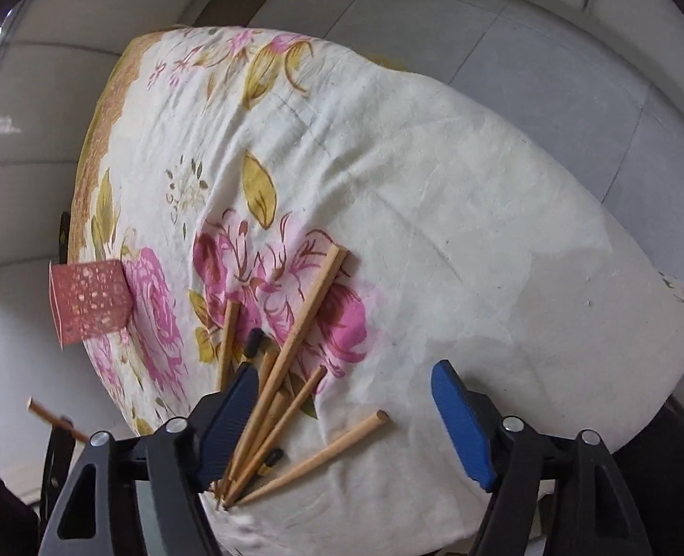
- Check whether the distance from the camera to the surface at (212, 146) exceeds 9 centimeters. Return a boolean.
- True
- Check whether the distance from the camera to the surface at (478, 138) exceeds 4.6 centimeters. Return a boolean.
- True
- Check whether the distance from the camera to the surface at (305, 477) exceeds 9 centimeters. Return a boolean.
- True
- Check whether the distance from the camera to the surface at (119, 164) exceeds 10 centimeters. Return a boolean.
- True
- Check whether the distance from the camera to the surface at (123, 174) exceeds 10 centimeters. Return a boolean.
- True
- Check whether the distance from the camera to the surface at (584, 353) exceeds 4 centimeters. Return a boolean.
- True
